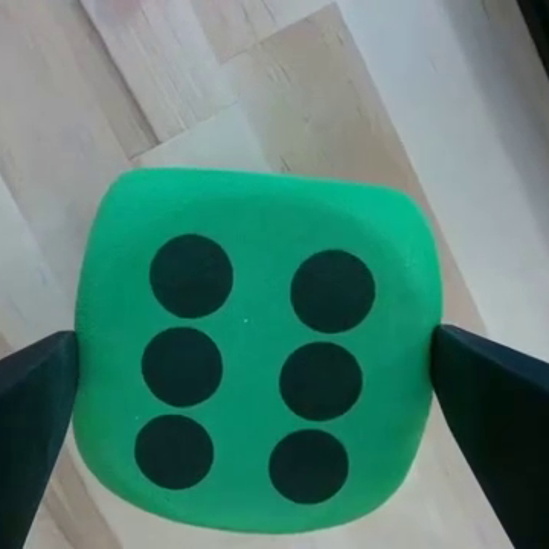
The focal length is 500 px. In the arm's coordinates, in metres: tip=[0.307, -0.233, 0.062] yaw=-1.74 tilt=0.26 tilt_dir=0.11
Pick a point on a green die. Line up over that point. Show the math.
Green die: pixel (260, 304)
Where the gripper would land: (265, 358)
Offset right in the image ~ -0.001 m
Offset up in the image ~ 0.014 m
Image right, in the arm's axes = (cos(yaw), sin(yaw)) = (cos(-1.74), sin(-1.74)) = (-0.168, -0.986)
Image up, in the arm's axes = (-sin(yaw), cos(yaw)) = (0.986, -0.168)
Move = offset right * image right + offset up * image up = -0.001 * (-0.168, -0.986) + 0.014 * (0.986, -0.168) = (0.014, -0.001) m
Goal = tip + move = (0.307, -0.233) + (0.014, -0.001) = (0.321, -0.234) m
Distance to move = sqrt(0.014**2 + (-0.001)**2) = 0.014 m
Lined up before the move (within 0.02 m)? 0.014 < 0.02, so yes
